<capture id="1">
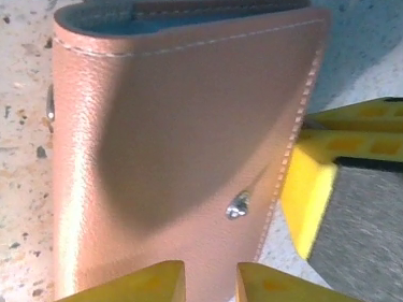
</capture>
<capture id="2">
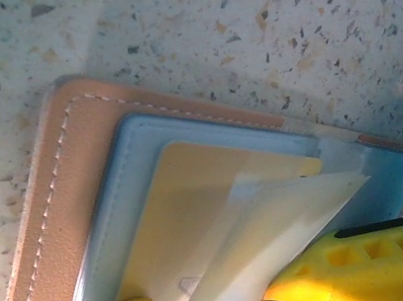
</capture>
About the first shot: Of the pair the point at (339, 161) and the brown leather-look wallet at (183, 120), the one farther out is the point at (339, 161).
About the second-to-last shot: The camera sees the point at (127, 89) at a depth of 72 millimeters.
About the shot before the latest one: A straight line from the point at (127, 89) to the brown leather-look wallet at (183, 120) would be 17 millimeters long.
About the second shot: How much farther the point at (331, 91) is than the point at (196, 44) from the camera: 32 millimeters.
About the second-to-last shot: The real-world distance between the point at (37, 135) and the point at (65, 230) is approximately 20 millimeters.
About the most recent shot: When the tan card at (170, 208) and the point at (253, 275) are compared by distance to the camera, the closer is the tan card at (170, 208).
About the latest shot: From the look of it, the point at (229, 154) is 91 millimeters from the camera.
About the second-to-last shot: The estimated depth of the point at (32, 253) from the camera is 98 millimeters.
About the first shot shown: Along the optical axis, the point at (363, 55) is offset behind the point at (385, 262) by 58 millimeters.
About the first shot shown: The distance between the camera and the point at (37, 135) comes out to 83 millimeters.
